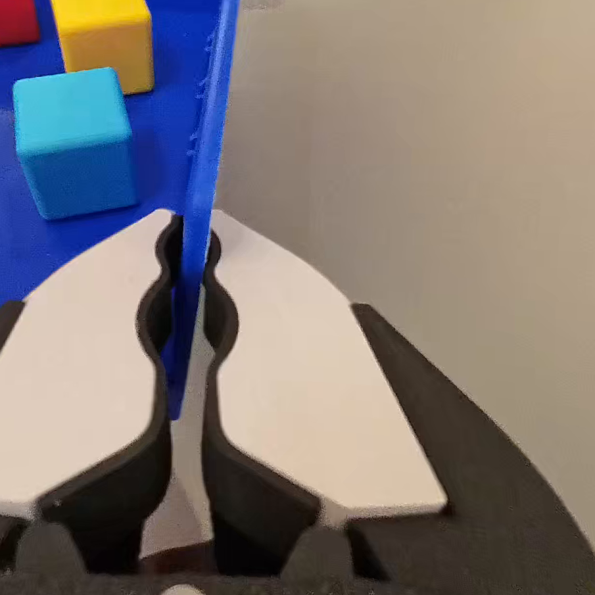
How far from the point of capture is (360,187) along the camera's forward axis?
0.922 ft

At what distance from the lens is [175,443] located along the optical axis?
0.618 ft

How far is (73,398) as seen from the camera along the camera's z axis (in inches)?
2.85

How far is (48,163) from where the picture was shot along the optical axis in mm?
174

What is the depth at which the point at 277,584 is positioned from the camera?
0.06 meters

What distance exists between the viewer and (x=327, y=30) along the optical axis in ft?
1.24

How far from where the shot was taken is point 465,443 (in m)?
0.08
